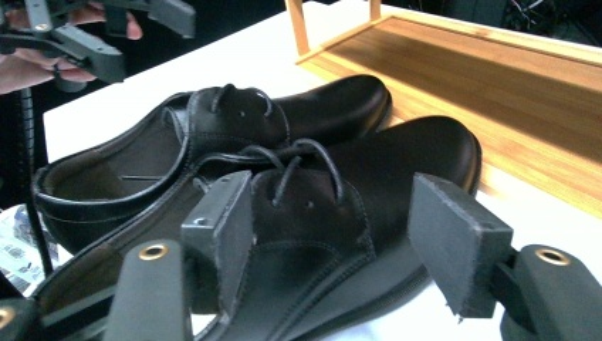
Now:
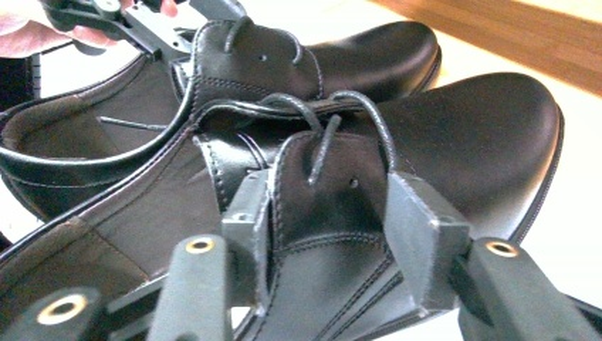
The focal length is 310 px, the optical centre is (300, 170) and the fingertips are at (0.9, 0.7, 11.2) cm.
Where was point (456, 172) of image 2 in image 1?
[393, 195]
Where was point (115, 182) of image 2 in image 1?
[133, 216]
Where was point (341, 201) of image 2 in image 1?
[299, 216]
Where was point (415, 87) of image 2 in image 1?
[369, 127]
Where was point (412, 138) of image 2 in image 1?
[358, 171]
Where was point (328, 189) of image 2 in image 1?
[288, 208]
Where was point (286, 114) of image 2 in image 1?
[258, 160]
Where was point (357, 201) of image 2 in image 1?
[312, 217]
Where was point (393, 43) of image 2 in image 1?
[349, 94]
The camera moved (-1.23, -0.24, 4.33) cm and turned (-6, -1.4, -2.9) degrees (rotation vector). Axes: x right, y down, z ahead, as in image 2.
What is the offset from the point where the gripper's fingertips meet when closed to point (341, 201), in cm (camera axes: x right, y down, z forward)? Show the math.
In image 1: (299, 216)
Lens distortion: small
Corrected for the turn = (299, 216) rotated by (6, 1.4, 2.9) degrees = (305, 183)
Disparity in x = 305 - 341 = -36 px
Pixels from centre = 305 - 300 = 5 px
Depth = (focal length * move right - pixels from centre * move ahead) / disparity = (310 * (-1.23) - 5 * 4.33) / (-36) = (-381.3 - 21.65) / (-36) = -402.95 / (-36) = 11.2 cm
Right of the camera = (x - centre x) * depth / focal length = (341 - 300) * 11.2 / 310 = 1.5 cm
Down from the camera = (y - centre y) * depth / focal length = (201 - 170) * 11.2 / 310 = 1.1 cm
Offset = (right, down, depth) - fingertips = (1.5, 1.1, 11.2) - (0.9, 0.7, 11.2) = (0.6, 0.4, 0.0) cm
Between the fingers? yes
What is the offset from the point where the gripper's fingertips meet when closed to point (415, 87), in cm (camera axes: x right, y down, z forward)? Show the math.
In image 1: (369, 127)
Lens distortion: small
Corrected for the turn = (369, 127) rotated by (6, 1.4, 2.9) degrees = (381, 97)
Disparity in x = 381 - 415 = -34 px
Pixels from centre = 381 - 300 = 81 px
Depth = (focal length * move right - pixels from centre * move ahead) / disparity = (310 * (-1.23) - 81 * 4.33) / (-34) = (-381.3 - 350.73) / (-34) = -732.03 / (-34) = 21.5 cm
Right of the camera = (x - centre x) * depth / focal length = (415 - 300) * 21.5 / 310 = 8.0 cm
Down from the camera = (y - centre y) * depth / focal length = (87 - 170) * 21.5 / 310 = -5.8 cm
Offset = (right, down, depth) - fingertips = (8.0, -5.8, 21.5) - (0.9, 0.7, 11.2) = (7.1, -6.5, 10.3) cm
Between the fingers? no
